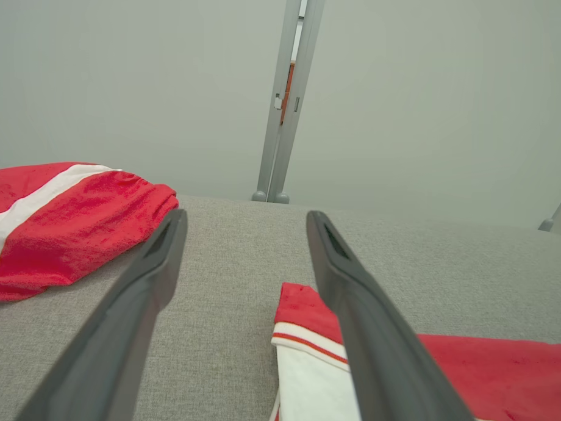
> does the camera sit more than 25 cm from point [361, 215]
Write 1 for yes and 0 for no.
1
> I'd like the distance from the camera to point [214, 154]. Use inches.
30.1 in
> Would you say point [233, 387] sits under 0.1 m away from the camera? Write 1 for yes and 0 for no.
0
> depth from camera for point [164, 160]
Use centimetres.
74.5 cm
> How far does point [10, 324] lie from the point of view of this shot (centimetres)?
21.6 cm
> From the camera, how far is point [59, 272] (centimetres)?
25.0 cm
